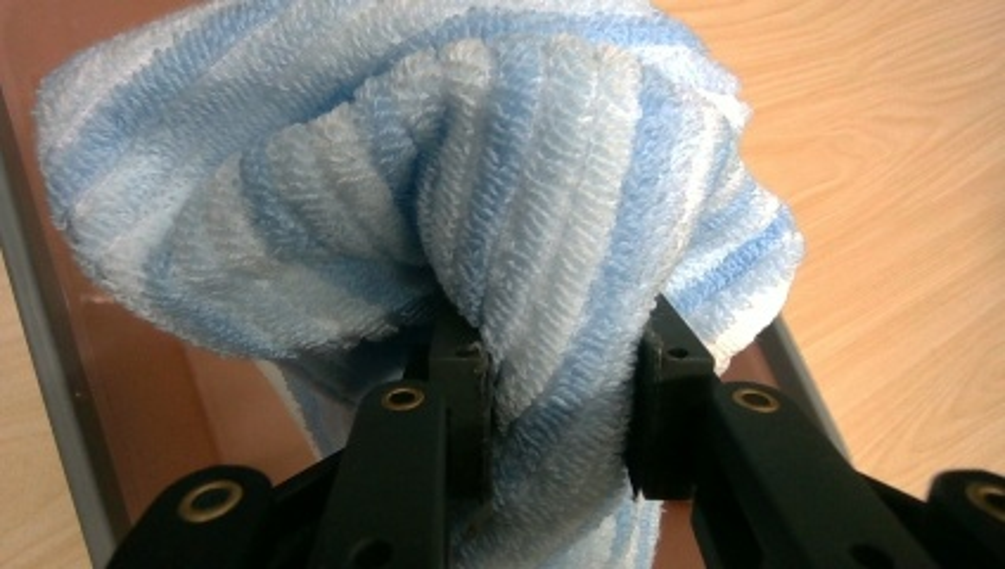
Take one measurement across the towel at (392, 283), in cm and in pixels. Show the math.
Actual size ~ 12.7 cm
Endpoints: (98, 283), (788, 283)
Size in the image = 788 - 98 = 690 px
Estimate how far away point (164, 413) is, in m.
0.19
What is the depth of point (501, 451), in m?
0.08
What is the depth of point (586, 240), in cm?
7.7
